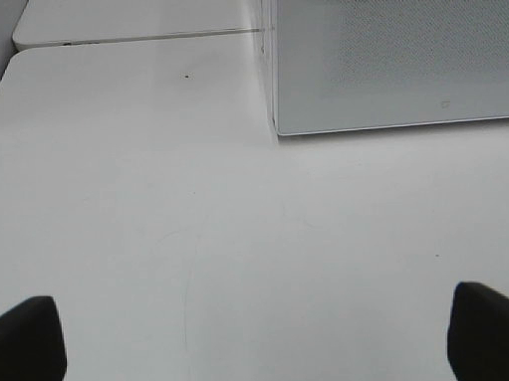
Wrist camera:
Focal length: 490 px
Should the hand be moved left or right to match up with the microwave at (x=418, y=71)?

It's right for the microwave at (x=418, y=71).

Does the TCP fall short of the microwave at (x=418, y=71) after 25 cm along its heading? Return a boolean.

true

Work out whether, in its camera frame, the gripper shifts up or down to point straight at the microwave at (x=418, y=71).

It's up.

